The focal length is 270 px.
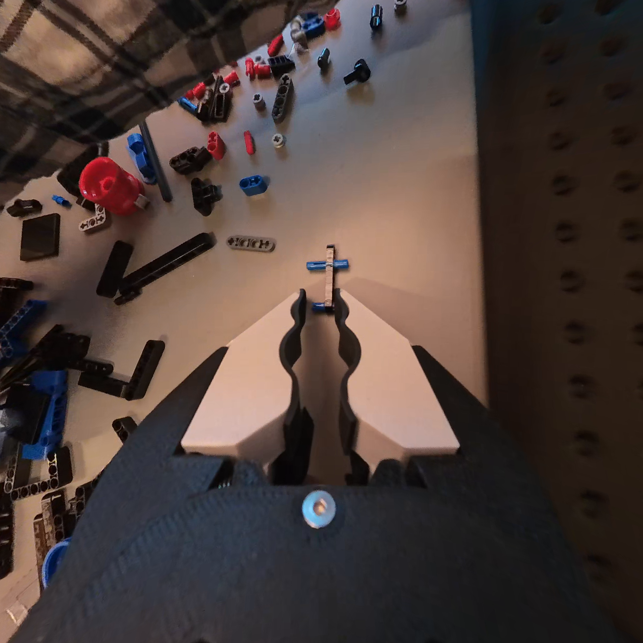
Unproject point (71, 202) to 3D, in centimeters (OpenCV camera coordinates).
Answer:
(-18.9, -9.0, 20.4)

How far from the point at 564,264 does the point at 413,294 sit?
0.063m

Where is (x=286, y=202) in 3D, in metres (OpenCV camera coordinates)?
(-0.022, -0.074, 0.168)

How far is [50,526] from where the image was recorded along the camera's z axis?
164 millimetres

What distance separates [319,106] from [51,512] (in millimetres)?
303

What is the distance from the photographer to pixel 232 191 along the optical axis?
17.7 cm

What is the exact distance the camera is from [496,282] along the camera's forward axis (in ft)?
0.424

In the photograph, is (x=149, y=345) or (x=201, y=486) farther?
(x=149, y=345)

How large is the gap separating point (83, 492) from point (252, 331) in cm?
16.8

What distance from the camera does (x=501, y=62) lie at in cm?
13.6

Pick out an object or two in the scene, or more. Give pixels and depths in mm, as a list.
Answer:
- dark perforated panel (563,243): 116 mm
- beige table (382,174): 158 mm

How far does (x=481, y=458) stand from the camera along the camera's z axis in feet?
0.200

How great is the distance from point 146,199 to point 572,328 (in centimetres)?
25.2

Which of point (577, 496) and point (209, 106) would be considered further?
point (209, 106)

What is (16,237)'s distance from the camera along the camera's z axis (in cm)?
21.2

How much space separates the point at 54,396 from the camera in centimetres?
17.6

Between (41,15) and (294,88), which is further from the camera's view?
(294,88)

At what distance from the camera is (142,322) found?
0.586ft
